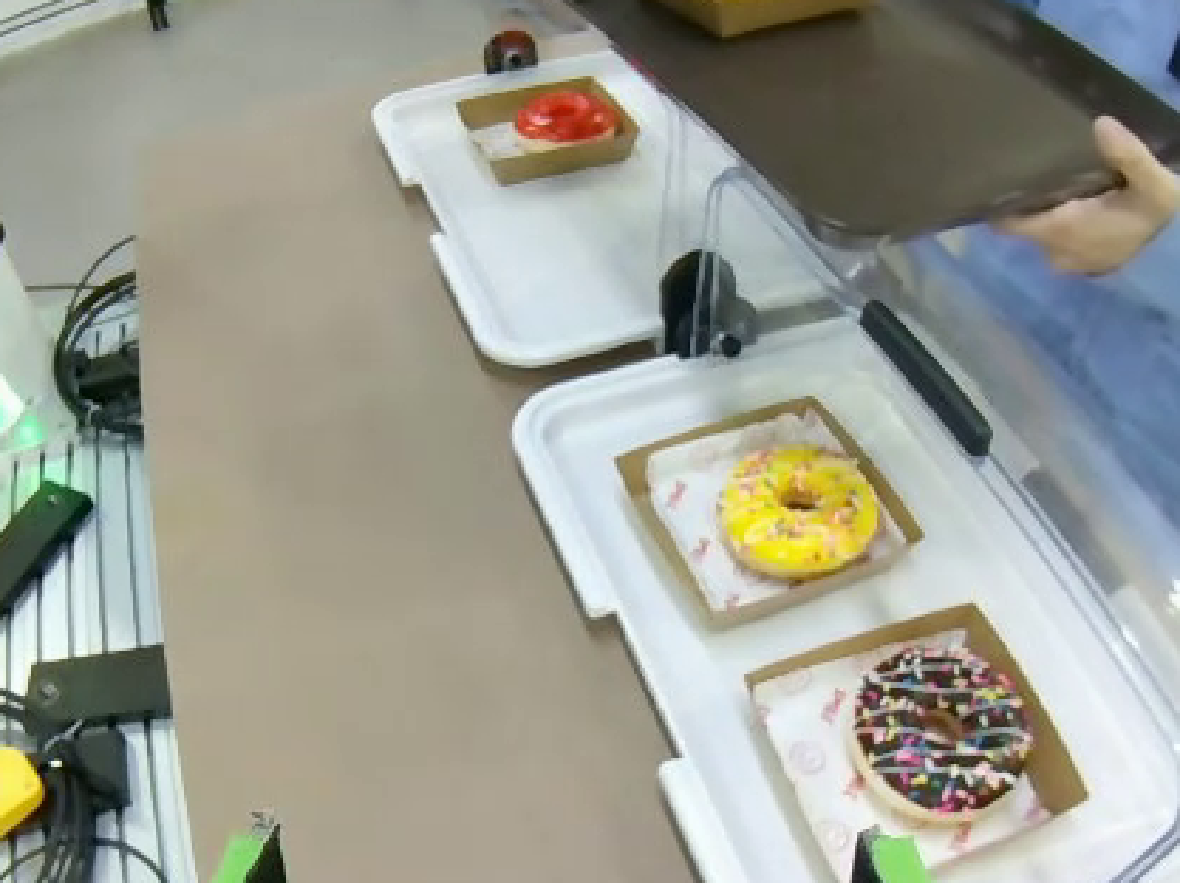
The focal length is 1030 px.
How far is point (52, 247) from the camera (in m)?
2.484
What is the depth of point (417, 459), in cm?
66.9
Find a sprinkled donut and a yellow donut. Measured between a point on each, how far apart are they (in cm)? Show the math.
Sprinkled donut: pixel (943, 737), depth ≈ 47.6 cm
Yellow donut: pixel (796, 508), depth ≈ 59.5 cm
Offset in the image plane ≈ 12.9 cm
Depth offset = 59.5 - 47.6 = 11.9 cm
Total distance = sqrt(offset in the image plane^2 + depth offset^2) = sqrt(12.9^2 + 11.9^2) = 17.6 cm
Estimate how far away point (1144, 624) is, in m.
0.332
